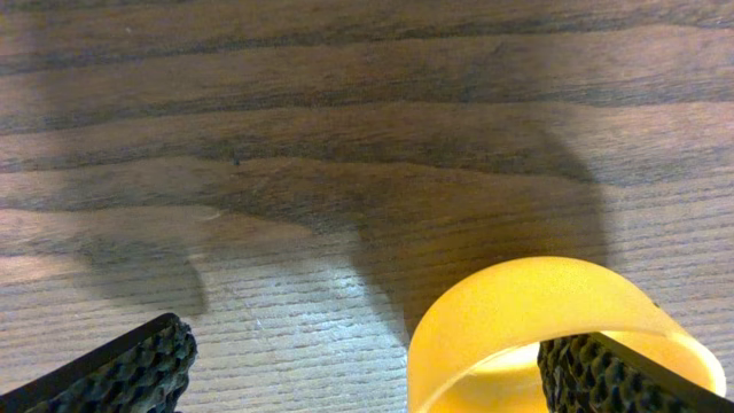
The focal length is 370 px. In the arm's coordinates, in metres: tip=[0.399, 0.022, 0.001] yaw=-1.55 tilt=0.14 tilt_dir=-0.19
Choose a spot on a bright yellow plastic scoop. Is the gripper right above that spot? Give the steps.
Bright yellow plastic scoop: at (533, 299)
Where the gripper would land: (364, 314)
Offset right in the picture ≈ 0.034 m
Offset up in the picture ≈ 0.020 m
Picture right, in the arm's axes = (cos(yaw), sin(yaw)) = (cos(-1.55), sin(-1.55)) = (0.021, -1.000)
Picture up, in the arm's axes = (-sin(yaw), cos(yaw)) = (1.000, 0.021)
Move = offset right × picture right + offset up × picture up = 0.034 × (0.021, -1.000) + 0.020 × (1.000, 0.021) = (0.021, -0.034) m
New position = tip + move = (0.399, 0.022) + (0.021, -0.034) = (0.420, -0.012) m
Length of the move = √(0.021² + (-0.034)²) = 0.040 m
Lined up (within 0.02 m)? 0.040 ≥ 0.02, so no
